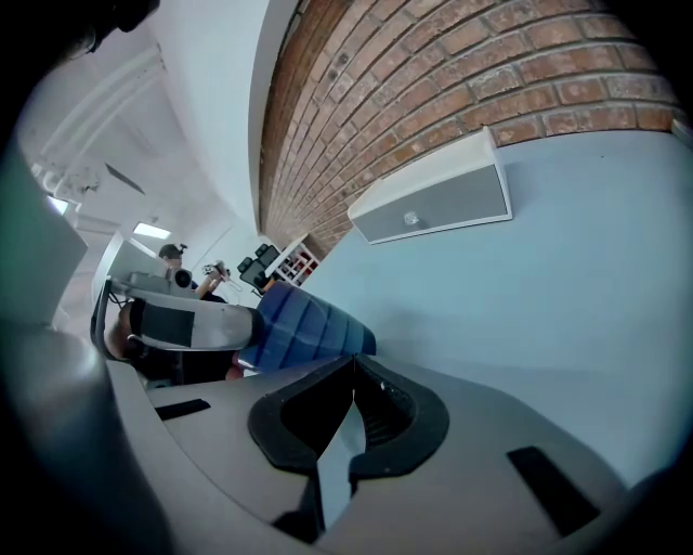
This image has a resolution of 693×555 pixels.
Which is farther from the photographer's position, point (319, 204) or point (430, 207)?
point (319, 204)

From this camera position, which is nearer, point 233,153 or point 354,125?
point 354,125

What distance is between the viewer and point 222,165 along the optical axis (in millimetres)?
1198

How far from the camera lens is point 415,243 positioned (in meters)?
0.229

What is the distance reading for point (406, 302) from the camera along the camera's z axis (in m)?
0.165

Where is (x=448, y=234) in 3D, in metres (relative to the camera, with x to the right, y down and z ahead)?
(0.122, -0.052, 0.190)

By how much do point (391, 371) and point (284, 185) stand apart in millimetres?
1388

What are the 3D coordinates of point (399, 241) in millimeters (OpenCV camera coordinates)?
(76, -57, 265)

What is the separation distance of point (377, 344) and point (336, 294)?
0.480 feet

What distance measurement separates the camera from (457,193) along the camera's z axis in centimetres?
15.1

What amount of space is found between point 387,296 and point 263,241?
165.63 inches

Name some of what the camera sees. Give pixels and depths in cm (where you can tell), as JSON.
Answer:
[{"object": "box", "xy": [435, 199], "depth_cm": 17.3}, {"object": "ribbed blue cup", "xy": [310, 324]}]

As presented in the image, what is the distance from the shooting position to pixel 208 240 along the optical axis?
331.6cm

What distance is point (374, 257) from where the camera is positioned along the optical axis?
28.4cm

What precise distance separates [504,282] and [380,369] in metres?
0.118

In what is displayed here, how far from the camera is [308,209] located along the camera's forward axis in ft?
3.936

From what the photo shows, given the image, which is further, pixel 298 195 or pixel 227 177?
pixel 227 177

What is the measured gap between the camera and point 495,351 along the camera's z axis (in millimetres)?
81
